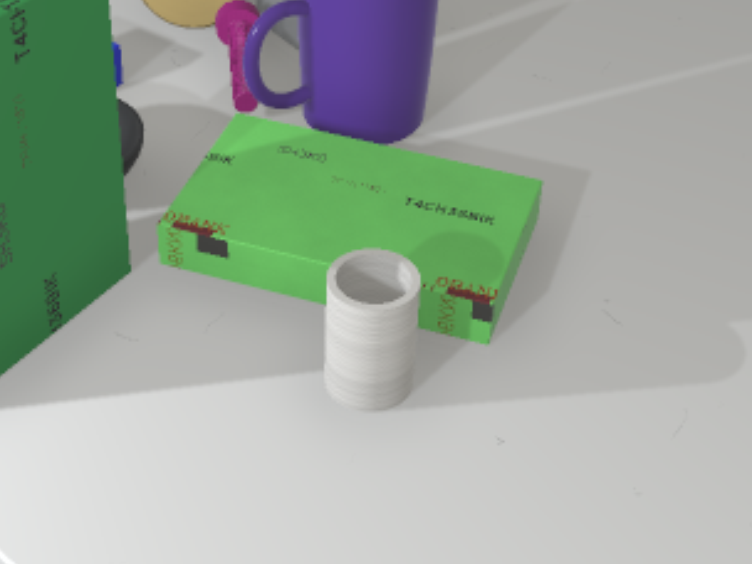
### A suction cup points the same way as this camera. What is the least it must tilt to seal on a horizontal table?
~49 deg.

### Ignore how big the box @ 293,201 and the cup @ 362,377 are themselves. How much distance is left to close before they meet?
~0.9 in.

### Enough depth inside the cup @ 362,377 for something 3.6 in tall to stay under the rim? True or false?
False.

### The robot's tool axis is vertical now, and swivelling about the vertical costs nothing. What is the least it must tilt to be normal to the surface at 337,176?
~0 deg.

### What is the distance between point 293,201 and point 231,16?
~8.2 in.

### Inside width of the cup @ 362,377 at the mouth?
~1.5 in.

